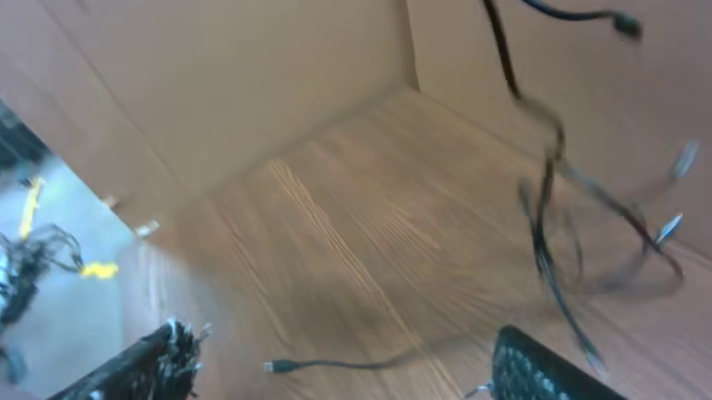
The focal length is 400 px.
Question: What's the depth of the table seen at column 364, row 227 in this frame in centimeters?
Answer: 73.1 cm

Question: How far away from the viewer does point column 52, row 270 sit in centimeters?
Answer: 232.7 cm

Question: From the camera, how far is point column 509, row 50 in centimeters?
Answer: 66.0 cm

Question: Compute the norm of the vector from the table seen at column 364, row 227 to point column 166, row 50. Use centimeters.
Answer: 49.7 cm

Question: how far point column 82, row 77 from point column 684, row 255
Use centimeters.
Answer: 98.7 cm

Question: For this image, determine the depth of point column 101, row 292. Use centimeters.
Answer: 208.9 cm

